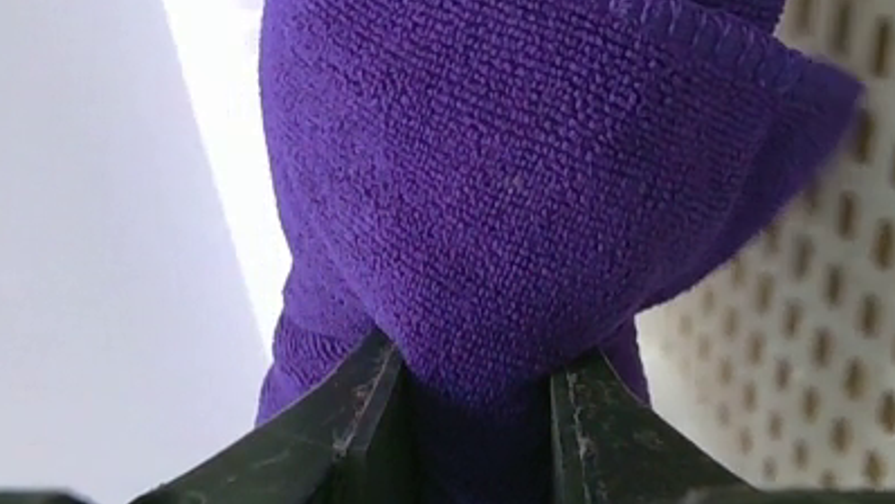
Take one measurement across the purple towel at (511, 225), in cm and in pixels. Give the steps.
True size ~ 6.9 cm
Endpoints: (284, 225), (763, 225)
Size in pixels = 763 - 284 = 479 px
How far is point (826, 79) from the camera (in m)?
0.111
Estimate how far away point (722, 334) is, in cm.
21.4
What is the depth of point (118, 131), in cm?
20.3
